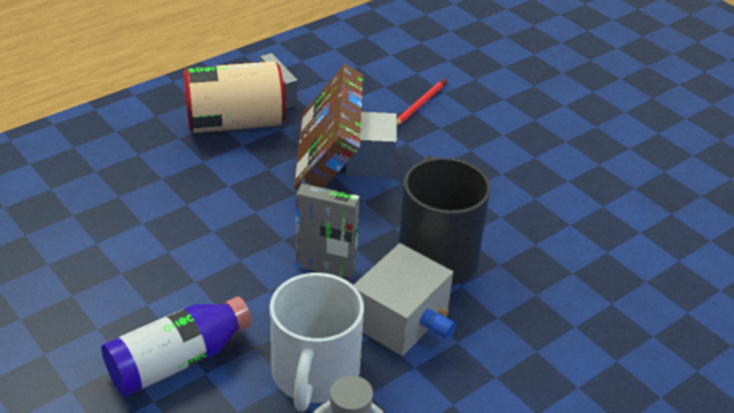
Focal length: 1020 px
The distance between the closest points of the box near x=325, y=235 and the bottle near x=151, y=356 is 9.1 centimetres.
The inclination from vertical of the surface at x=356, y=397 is 90°.
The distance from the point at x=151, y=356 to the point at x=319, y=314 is 15.6 centimetres.
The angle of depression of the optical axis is 41°.
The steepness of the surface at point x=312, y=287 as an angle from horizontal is 90°.
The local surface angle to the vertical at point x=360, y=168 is 0°.
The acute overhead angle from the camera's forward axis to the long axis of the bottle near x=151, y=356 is 53°.
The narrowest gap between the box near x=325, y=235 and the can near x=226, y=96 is 19.9 centimetres.
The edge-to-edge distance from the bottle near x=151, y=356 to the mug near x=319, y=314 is 2.7 centimetres.
